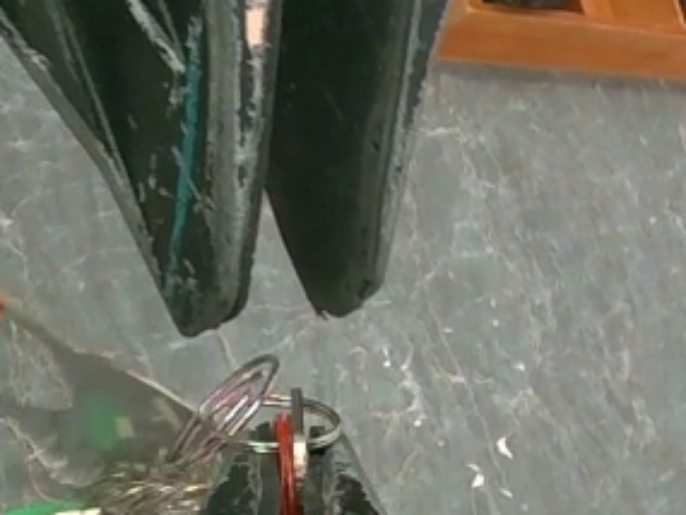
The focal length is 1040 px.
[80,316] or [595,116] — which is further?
[595,116]

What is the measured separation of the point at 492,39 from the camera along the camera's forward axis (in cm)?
57.1

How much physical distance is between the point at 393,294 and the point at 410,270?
0.018 meters

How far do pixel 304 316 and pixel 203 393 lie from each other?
0.065 m

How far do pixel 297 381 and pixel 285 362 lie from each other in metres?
0.010

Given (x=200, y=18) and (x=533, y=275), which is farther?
(x=533, y=275)

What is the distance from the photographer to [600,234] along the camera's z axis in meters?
0.604

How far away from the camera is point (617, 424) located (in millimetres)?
561

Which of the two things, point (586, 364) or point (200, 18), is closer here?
point (200, 18)

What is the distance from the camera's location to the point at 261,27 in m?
0.136

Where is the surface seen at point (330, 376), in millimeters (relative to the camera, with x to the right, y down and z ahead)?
(-6, 55, 473)

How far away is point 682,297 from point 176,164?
0.527 m

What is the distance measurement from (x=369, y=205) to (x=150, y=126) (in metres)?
0.034

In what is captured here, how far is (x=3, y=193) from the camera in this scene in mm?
418

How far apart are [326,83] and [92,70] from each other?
0.035 meters

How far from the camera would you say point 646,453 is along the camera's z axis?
565 millimetres

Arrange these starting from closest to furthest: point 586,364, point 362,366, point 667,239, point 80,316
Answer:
point 80,316 < point 362,366 < point 586,364 < point 667,239

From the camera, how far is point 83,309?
419mm

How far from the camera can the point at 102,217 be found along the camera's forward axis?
43.8 centimetres

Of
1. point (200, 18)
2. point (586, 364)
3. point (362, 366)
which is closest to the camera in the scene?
point (200, 18)

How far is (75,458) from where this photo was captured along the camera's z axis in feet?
1.298

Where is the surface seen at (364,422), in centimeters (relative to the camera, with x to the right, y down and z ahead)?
(1.0, 7.6, 47.3)

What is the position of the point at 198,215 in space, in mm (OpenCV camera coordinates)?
(-20, -6, 147)
